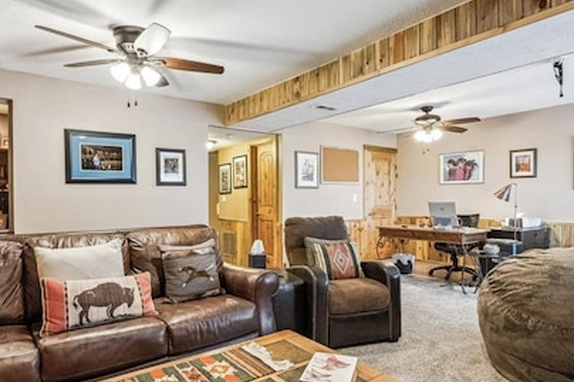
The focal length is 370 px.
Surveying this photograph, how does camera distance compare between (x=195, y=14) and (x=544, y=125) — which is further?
(x=544, y=125)

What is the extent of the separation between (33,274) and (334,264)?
2312 mm

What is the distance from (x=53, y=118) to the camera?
371 cm

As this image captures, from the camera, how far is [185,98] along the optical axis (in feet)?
15.0

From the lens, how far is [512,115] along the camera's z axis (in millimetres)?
5984

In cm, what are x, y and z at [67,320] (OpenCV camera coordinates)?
(-125, 74, 204)

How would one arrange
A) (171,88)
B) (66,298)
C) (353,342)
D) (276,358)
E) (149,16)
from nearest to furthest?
(276,358) < (66,298) < (149,16) < (353,342) < (171,88)

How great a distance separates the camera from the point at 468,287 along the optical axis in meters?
4.95

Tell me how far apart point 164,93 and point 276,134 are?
1.84 meters

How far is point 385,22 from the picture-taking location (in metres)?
2.70

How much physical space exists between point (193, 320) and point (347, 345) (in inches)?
53.1

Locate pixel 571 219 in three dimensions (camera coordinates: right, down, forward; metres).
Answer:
(4.02, 0.41, 5.38)

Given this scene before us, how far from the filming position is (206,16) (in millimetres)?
2551

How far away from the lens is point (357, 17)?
262 cm

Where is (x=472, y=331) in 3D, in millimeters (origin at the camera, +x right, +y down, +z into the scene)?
(1644, 1258, 3322)

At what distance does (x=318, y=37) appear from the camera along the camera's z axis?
2934 mm

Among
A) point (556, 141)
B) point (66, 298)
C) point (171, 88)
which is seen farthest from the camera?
point (556, 141)

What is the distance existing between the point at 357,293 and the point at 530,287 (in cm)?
117

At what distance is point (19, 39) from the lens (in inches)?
111

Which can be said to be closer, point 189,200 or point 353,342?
point 353,342

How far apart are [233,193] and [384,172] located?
2.93 m

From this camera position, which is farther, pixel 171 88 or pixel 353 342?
pixel 171 88

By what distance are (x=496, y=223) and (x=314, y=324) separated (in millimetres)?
4557
